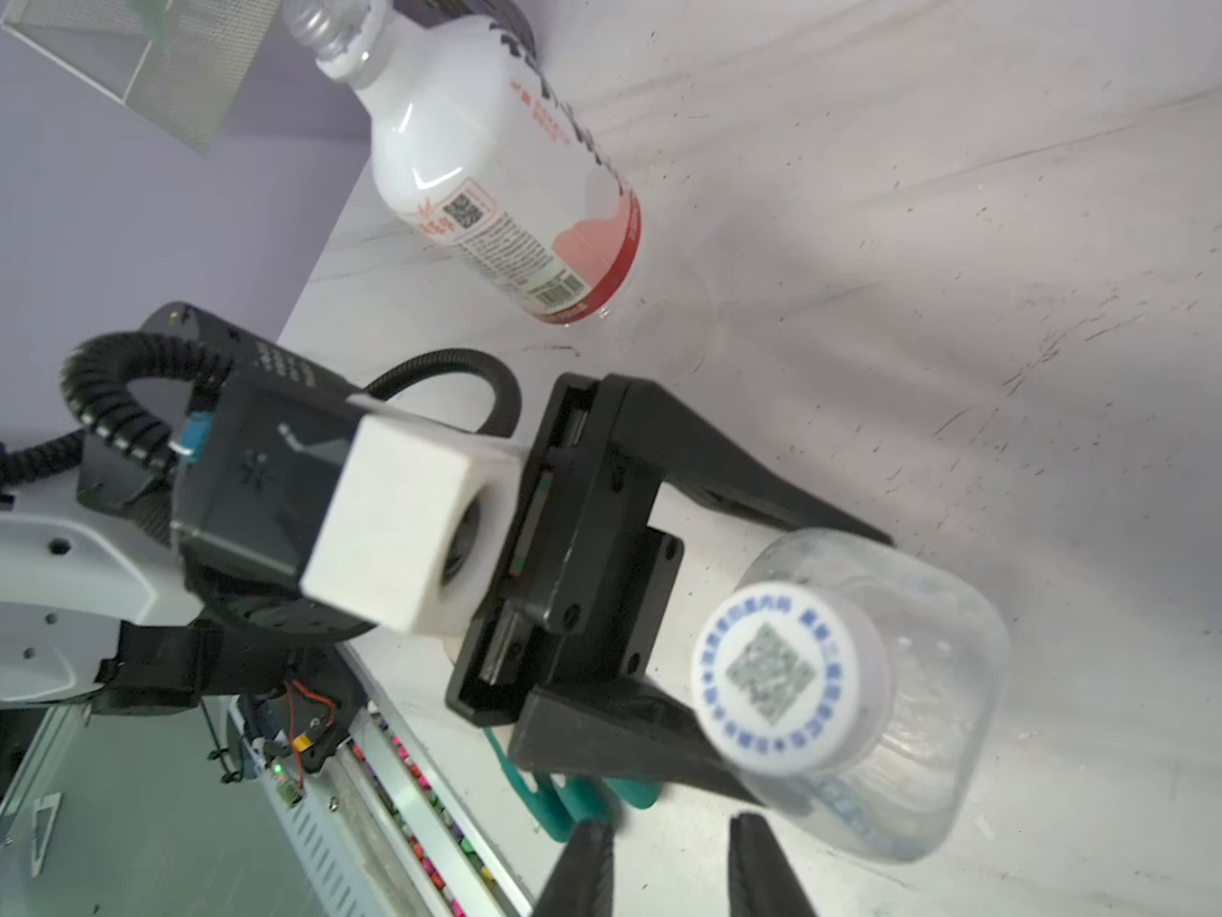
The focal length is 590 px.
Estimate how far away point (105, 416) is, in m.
0.123
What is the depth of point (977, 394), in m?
0.279
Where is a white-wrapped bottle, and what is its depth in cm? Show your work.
Location: (496, 172)
Opposite edges: (381, 194), (550, 88)
Size in the image = √((550 − 381)² + (194 − 88)²) = 199 px
Physical size ≈ 7.1 cm
Depth = focal length × physical size / size in the image = 590 × 7.1 / 199 = 21.1 cm
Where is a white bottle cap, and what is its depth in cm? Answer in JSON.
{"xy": [790, 676], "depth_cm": 9.5}
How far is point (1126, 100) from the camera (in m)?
0.273
